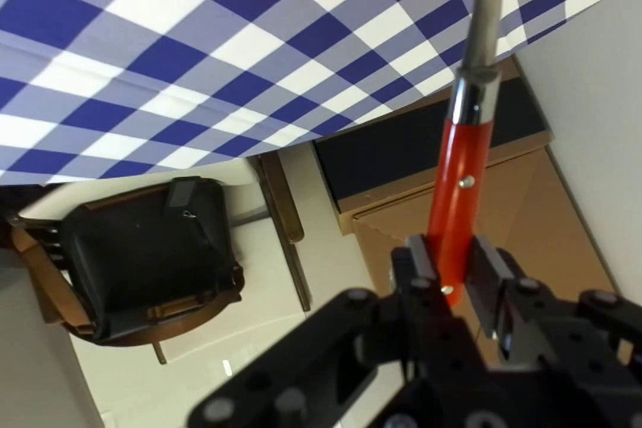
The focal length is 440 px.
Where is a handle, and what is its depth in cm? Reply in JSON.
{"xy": [465, 146], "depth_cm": 13.2}
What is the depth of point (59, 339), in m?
1.121
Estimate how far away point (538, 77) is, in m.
1.032
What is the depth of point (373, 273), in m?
1.078
